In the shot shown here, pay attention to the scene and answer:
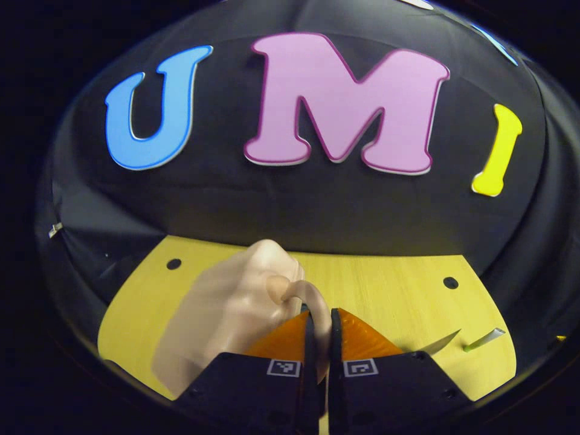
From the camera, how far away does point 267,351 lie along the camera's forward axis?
7.7 cm

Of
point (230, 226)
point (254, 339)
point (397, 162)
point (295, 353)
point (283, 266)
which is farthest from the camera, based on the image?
point (230, 226)

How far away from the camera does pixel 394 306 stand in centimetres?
37.2

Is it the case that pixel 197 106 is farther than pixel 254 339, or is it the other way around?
pixel 197 106

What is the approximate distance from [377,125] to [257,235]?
1.258 ft

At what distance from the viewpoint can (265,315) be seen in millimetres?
148

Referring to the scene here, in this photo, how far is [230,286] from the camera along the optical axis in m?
0.17

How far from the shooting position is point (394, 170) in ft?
1.01

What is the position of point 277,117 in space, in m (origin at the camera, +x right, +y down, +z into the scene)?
(-0.026, -0.179, 0.270)

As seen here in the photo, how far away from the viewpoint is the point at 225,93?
0.789ft

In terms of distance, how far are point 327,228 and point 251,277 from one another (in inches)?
11.28

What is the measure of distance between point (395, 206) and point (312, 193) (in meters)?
0.18

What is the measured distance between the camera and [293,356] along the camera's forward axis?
70mm

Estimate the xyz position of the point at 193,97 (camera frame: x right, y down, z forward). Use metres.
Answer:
(-0.183, -0.234, 0.245)

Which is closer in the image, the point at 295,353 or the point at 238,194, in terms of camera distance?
the point at 295,353

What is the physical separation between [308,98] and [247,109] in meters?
0.10

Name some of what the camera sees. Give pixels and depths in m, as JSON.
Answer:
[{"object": "lid", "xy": [278, 287], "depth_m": 0.176}]

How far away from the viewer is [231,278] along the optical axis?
0.18 m
